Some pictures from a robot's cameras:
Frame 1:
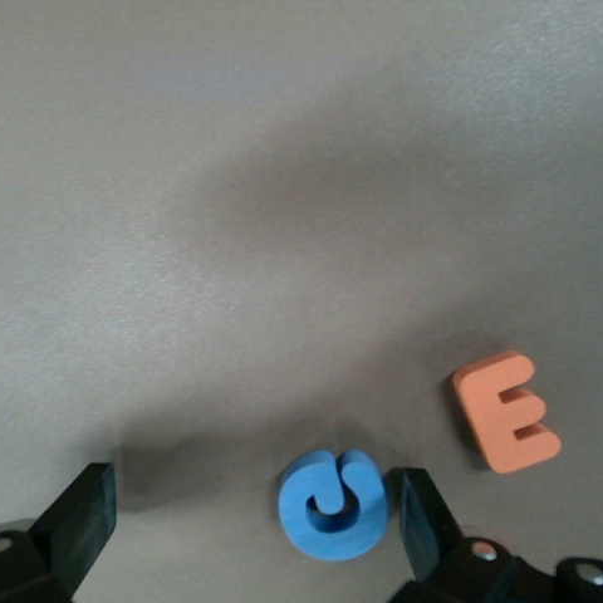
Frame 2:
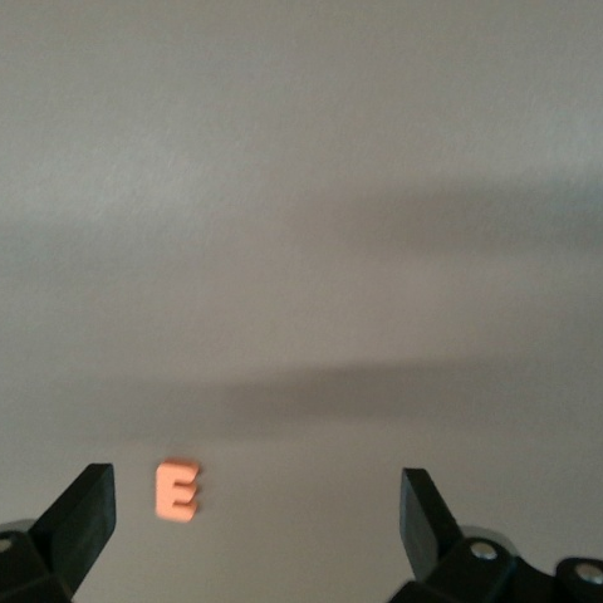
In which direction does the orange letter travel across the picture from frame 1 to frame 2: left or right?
left
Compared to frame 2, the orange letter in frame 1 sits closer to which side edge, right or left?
right
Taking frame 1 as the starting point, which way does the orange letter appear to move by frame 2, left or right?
left
